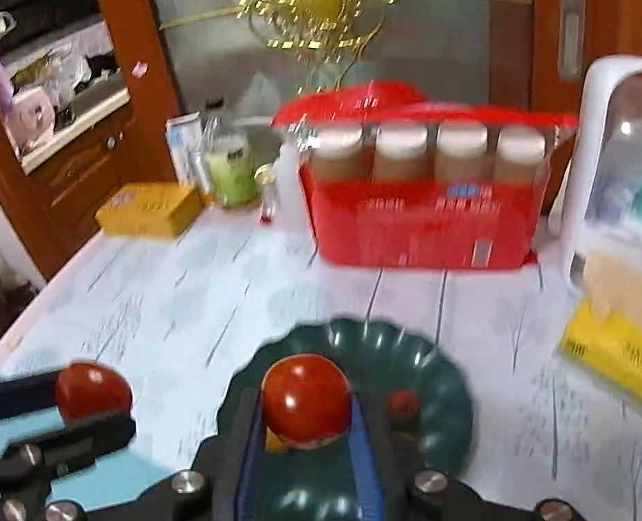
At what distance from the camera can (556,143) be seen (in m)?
0.391

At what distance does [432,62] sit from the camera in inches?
22.13

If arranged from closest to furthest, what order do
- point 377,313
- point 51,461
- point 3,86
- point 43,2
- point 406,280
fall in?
point 51,461 → point 377,313 → point 406,280 → point 3,86 → point 43,2

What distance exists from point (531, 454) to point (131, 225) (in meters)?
0.680

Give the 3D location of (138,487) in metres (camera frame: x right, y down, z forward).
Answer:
(-0.183, 0.226, 0.348)

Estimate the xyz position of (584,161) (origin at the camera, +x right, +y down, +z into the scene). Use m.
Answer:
(0.284, -0.112, 0.382)

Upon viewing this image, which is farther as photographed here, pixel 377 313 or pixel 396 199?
pixel 377 313

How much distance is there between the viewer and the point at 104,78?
1553 mm

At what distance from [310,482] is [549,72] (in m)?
0.587

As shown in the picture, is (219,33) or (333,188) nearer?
(333,188)

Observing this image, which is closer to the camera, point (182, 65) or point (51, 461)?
point (51, 461)

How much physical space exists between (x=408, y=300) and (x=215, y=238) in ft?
1.065

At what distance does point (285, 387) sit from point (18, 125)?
1.578 m

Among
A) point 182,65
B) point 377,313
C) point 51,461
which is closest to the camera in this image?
point 51,461

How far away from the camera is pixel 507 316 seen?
18.16 inches

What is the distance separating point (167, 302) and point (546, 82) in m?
0.617

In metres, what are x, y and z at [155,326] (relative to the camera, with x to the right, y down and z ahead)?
(-0.219, 0.086, 0.521)

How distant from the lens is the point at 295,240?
622mm

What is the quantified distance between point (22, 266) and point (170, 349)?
4.343 feet

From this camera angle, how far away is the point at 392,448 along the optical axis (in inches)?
3.50

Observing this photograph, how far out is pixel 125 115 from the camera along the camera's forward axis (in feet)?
5.283

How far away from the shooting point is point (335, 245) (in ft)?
1.739

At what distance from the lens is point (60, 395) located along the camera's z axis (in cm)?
14.4
